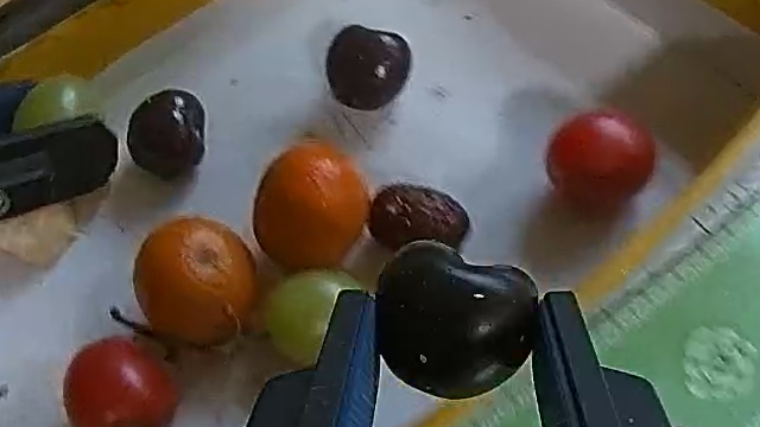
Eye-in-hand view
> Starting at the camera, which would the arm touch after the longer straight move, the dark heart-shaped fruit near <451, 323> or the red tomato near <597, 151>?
the red tomato
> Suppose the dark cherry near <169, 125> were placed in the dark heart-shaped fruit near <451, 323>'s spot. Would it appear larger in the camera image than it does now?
yes
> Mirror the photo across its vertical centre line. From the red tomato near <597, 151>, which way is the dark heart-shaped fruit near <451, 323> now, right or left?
right
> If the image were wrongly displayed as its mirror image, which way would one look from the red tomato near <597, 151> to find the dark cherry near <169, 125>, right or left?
right
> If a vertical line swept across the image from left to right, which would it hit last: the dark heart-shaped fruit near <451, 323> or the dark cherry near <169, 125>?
the dark heart-shaped fruit
